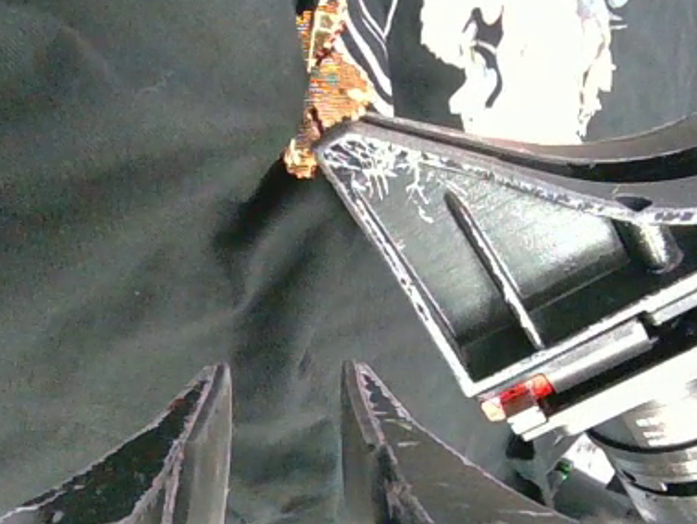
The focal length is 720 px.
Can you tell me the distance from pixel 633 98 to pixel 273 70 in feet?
1.123

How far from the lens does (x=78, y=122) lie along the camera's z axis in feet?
0.520

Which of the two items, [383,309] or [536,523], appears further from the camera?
[383,309]

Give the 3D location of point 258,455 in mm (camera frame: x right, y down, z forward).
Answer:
(-31, 66, 243)

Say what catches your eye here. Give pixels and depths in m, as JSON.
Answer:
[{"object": "brooch", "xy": [324, 81], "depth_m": 0.202}]

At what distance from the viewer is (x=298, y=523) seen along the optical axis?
286mm

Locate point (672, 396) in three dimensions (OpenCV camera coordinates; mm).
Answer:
(91, 38, 209)

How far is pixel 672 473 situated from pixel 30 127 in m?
0.209

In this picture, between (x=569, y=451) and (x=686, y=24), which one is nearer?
(x=686, y=24)

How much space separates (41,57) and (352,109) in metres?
0.084

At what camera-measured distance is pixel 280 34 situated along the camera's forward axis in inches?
7.44

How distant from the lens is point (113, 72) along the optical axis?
162 millimetres

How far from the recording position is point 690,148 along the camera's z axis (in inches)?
8.36

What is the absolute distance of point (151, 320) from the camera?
19.3 cm

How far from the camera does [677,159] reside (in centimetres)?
21.2

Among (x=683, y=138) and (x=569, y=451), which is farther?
(x=569, y=451)

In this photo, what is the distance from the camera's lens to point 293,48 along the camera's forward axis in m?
0.193

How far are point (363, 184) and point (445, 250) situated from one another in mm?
30
